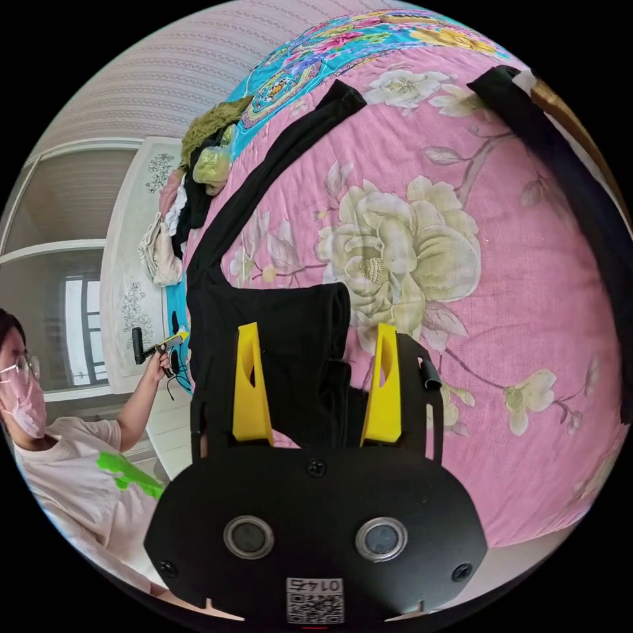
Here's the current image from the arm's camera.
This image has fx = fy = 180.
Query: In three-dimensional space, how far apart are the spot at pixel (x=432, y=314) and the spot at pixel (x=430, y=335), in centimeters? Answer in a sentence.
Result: The real-world distance between the spot at pixel (x=432, y=314) and the spot at pixel (x=430, y=335) is approximately 1.6 centimeters.
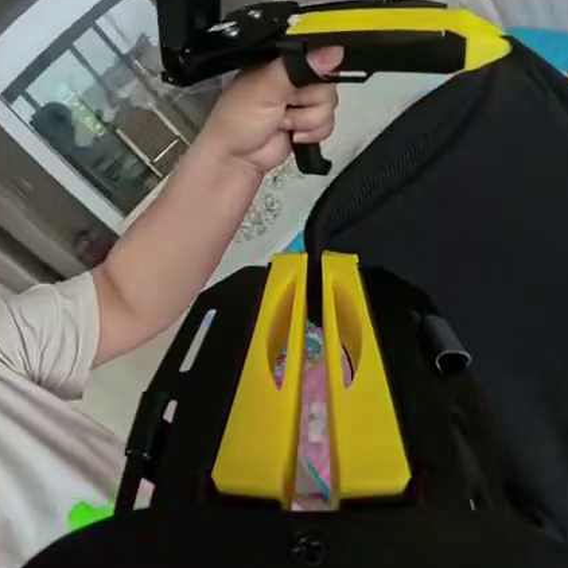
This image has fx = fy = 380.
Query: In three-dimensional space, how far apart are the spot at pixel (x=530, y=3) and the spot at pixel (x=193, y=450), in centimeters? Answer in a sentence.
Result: The real-world distance between the spot at pixel (x=530, y=3) and the spot at pixel (x=193, y=450) is approximately 179.6 centimeters.
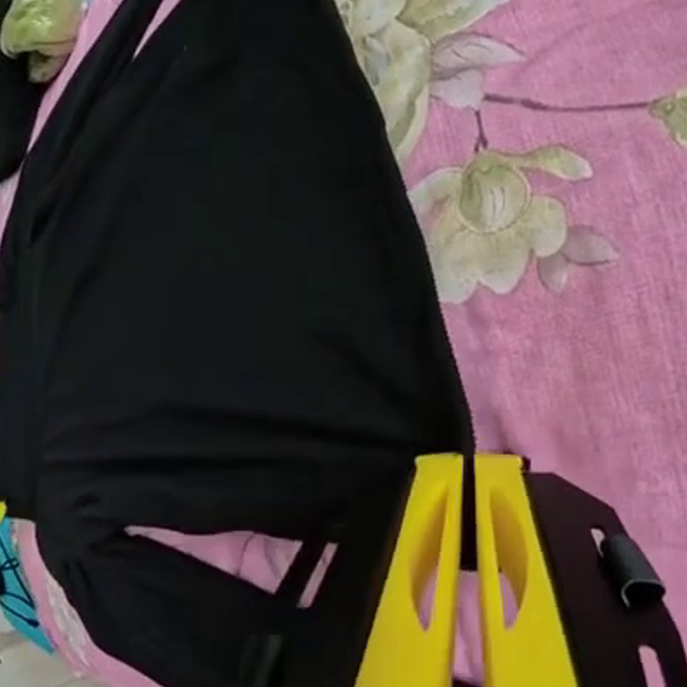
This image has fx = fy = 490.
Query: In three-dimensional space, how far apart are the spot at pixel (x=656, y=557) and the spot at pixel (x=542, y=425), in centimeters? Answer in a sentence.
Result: The real-world distance between the spot at pixel (x=656, y=557) and the spot at pixel (x=542, y=425) is approximately 5.4 centimeters.
